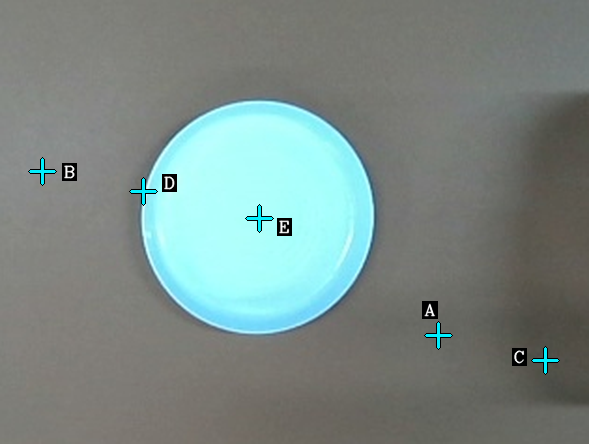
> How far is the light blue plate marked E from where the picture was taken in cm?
Around 60.1 centimeters.
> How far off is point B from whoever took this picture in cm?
Around 58.6 centimeters.
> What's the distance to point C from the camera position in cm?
Around 64.0 centimeters.
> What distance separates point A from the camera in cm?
Around 62.9 centimeters.
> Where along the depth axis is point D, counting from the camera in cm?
Around 59.7 centimeters.
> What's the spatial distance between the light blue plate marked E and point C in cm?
Around 27.1 centimeters.
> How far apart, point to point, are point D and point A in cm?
Around 27.6 centimeters.
